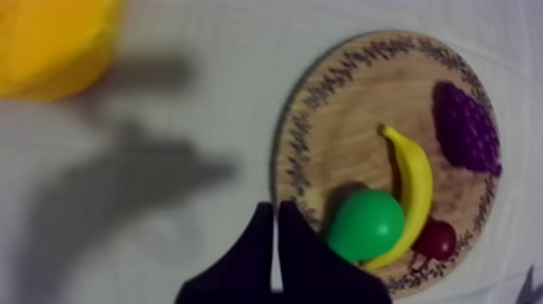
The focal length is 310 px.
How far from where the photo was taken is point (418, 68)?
33.1 centimetres

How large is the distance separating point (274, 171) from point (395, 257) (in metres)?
0.161

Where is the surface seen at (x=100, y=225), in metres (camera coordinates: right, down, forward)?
(-0.175, 0.073, 0.281)

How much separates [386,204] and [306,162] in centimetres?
8.9

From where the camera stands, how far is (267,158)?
1.022 ft

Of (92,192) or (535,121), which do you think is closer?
(92,192)

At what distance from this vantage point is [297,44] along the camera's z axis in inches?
12.29

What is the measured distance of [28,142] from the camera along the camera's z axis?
26.1 cm

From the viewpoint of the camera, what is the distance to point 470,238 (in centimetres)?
35.4

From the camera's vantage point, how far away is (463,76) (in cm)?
34.1

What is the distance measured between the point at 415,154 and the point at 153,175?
27.0cm

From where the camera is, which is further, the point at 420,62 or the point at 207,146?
the point at 420,62

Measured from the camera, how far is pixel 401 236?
0.282 metres

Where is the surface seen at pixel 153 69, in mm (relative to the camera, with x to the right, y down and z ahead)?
(-116, -84, 287)

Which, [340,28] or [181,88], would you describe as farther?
[340,28]

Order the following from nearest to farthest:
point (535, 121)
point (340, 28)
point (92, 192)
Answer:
point (92, 192) → point (340, 28) → point (535, 121)

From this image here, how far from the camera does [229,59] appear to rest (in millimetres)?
300

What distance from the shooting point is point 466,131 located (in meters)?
0.304

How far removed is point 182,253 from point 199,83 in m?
0.171

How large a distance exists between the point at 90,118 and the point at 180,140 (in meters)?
0.098

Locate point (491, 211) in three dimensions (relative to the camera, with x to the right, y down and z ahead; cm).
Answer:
(31.5, 8.2, 36.0)

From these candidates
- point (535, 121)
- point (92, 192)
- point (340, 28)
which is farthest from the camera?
point (535, 121)

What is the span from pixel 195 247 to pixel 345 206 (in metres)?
0.154
